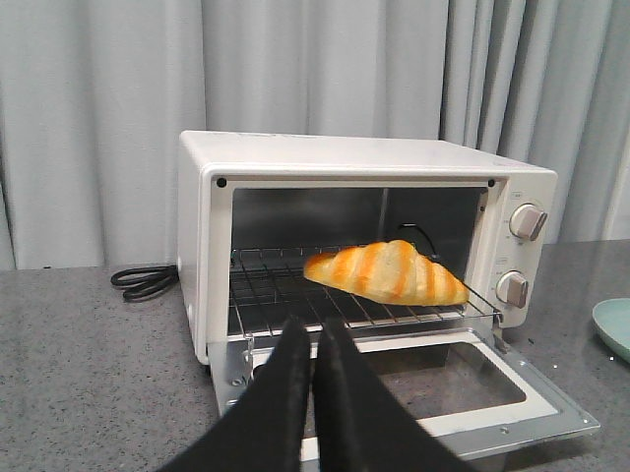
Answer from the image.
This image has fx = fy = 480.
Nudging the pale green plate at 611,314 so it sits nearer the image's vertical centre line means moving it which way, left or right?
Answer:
left
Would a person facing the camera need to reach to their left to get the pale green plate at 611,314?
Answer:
yes
